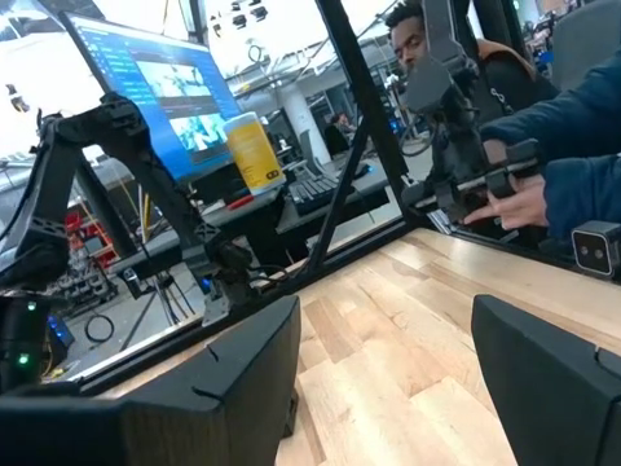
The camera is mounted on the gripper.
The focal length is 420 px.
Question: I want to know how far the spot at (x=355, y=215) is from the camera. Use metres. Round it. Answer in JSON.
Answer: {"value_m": 1.09}

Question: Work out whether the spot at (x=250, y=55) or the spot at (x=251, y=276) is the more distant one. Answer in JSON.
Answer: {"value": "spot at (x=250, y=55)"}

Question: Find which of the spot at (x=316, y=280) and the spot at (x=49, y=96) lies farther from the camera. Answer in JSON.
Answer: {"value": "spot at (x=49, y=96)"}

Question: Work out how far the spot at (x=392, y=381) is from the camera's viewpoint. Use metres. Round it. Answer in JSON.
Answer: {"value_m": 0.41}

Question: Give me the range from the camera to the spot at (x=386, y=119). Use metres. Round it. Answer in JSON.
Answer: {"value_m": 0.77}

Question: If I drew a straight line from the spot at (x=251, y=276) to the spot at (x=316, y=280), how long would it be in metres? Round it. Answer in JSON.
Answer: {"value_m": 0.14}

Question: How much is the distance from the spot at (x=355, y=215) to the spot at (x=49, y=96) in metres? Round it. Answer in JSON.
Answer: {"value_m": 4.01}

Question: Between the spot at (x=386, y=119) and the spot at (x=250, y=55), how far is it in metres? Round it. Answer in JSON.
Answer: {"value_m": 3.89}

